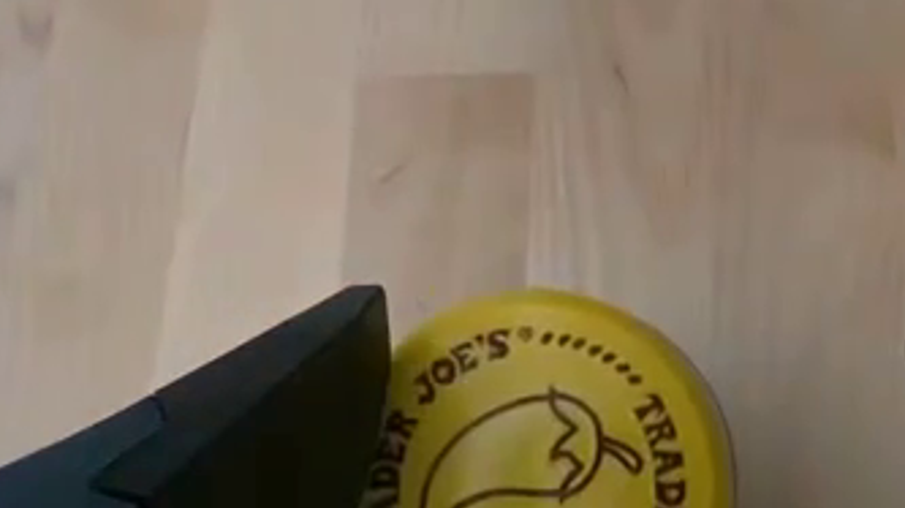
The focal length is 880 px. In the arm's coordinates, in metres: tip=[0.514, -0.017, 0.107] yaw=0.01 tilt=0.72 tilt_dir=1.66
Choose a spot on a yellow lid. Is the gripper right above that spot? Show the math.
Yellow lid: at (539, 479)
Where the gripper would land: (648, 338)
Gap right in the picture ≈ -0.013 m
Gap up in the picture ≈ -0.017 m
Picture right, in the arm's axes = (cos(yaw), sin(yaw)) = (cos(0.01), sin(0.01)) = (1.000, 0.010)
Picture up, in the arm's axes = (-sin(yaw), cos(yaw)) = (-0.010, 1.000)
Move = gap right × picture right + gap up × picture up = -0.013 × (1.000, 0.010) + (-0.017) × (-0.010, 1.000) = (-0.013, -0.017) m
Target = tip + move = (0.514, -0.017) + (-0.013, -0.017) = (0.501, -0.034) m
Distance to move = √((-0.013)² + (-0.017)²) = 0.021 m
Lined up (within 0.02 m)? 0.021 ≥ 0.02, so no
